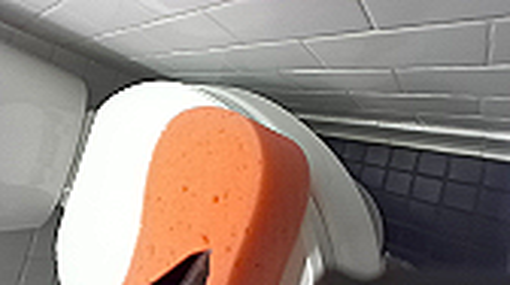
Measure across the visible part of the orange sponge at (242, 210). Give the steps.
True size ≈ 11.4 cm
Edges: (148, 190), (299, 223)
Size in the image = √((299 − 148)² + (223 − 190)²) = 155 px
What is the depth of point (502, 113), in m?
0.333
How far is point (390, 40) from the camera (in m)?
0.250
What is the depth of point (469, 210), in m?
0.478
